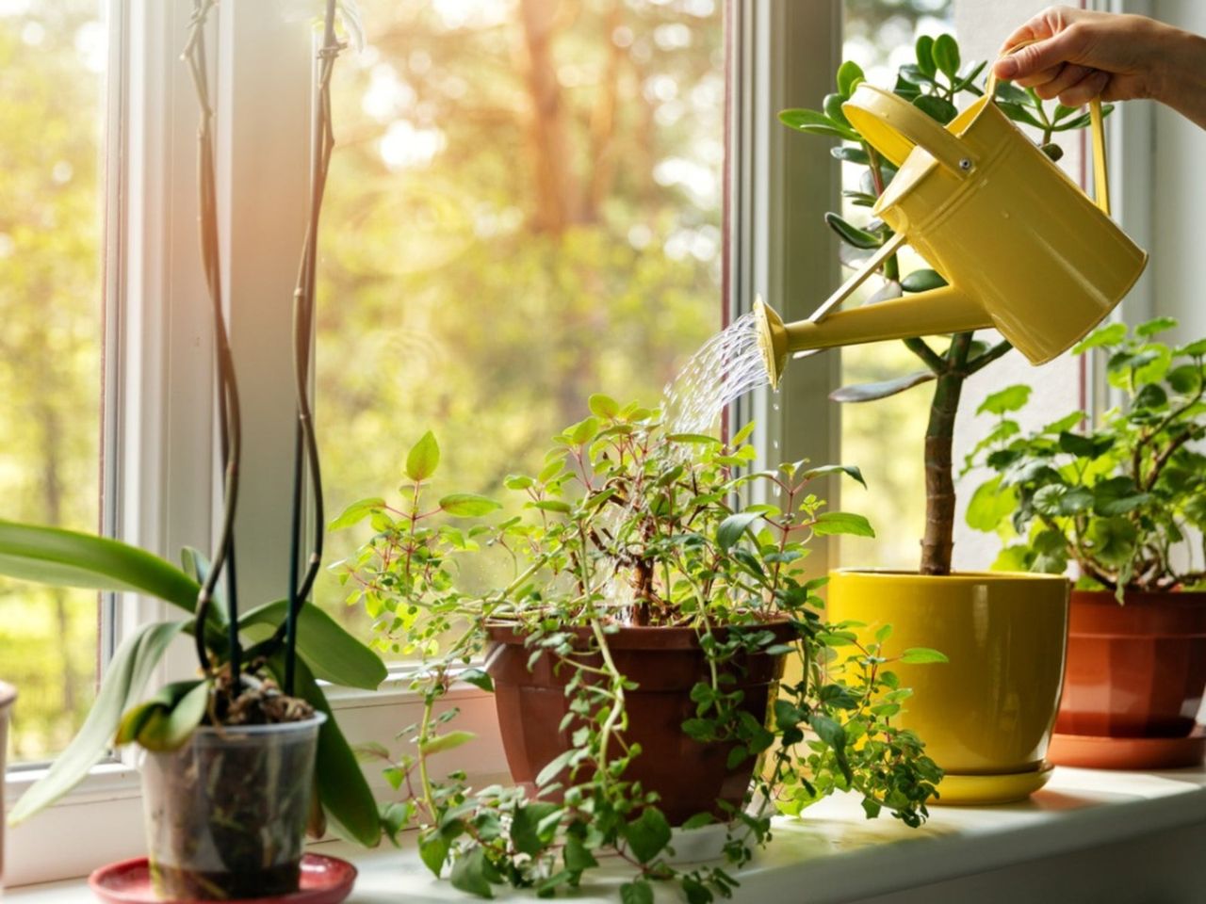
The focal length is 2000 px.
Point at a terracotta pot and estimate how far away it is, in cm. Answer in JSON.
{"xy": [646, 714], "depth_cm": 126.5}
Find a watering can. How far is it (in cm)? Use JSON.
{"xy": [976, 236], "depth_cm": 129.6}
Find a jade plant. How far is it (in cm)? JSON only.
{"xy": [873, 234], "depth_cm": 150.6}
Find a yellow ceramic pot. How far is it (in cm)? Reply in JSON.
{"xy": [980, 672], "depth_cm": 145.9}
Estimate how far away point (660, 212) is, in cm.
163.3
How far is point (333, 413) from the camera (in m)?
1.43
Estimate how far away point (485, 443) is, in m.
1.52
